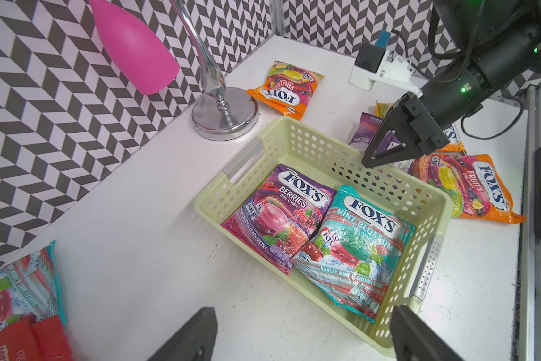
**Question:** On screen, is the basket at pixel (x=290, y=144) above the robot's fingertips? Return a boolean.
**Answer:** True

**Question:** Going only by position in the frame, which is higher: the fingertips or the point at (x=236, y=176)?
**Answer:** The point at (x=236, y=176)

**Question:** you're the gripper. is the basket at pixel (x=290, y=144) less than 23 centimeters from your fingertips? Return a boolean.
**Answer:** False

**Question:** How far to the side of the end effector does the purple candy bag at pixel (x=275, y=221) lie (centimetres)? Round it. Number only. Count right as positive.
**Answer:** -2

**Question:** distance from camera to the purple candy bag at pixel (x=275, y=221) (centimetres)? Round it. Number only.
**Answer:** 34

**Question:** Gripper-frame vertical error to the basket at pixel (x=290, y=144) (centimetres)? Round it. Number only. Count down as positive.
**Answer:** 3

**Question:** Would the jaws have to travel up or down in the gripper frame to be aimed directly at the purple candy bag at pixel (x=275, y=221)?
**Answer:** down

